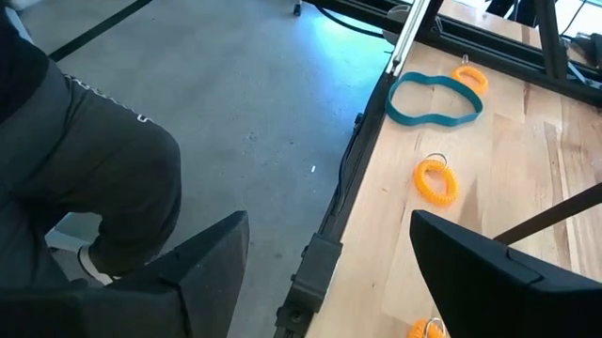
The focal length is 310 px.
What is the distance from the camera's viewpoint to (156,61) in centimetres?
160.8

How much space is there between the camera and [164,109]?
4.699 feet

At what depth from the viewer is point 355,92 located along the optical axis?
169.9 centimetres

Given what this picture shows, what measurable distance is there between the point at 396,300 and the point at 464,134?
0.786 ft

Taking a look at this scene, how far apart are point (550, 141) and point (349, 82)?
1404 millimetres

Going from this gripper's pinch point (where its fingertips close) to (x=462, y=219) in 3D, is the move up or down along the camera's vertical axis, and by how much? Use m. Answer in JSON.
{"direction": "down", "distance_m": 0.035}

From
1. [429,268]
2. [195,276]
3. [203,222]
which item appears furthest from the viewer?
[203,222]

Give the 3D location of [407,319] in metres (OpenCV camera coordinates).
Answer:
(0.085, 0.128, 0.257)

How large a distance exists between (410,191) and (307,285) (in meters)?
0.175

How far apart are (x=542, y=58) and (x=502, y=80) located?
7.0 cm

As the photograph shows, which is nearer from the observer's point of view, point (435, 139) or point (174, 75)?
point (435, 139)

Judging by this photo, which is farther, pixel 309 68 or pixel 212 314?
pixel 309 68

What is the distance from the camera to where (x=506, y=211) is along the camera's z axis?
335 mm

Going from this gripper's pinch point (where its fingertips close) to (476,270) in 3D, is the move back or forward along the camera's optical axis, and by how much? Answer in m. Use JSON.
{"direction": "back", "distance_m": 0.037}

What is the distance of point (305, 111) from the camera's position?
1562 millimetres

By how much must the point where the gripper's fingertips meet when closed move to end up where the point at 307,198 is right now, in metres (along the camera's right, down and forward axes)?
(-0.012, 0.108, 1.178)

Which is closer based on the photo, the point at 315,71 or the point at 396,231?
the point at 396,231

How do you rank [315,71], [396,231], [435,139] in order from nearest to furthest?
[396,231] → [435,139] → [315,71]

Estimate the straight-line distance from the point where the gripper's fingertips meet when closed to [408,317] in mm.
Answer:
199

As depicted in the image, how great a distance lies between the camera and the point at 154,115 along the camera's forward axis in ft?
4.612

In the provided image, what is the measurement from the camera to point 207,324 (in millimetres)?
71

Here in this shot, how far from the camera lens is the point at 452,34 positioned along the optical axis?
0.506 m

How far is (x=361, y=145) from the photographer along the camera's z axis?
0.358m

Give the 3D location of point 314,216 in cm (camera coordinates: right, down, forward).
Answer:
(3.0, 19.5, 124.8)

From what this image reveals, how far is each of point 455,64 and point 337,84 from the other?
1.276 meters

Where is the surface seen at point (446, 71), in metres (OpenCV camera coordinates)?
(0.211, -0.147, 0.461)
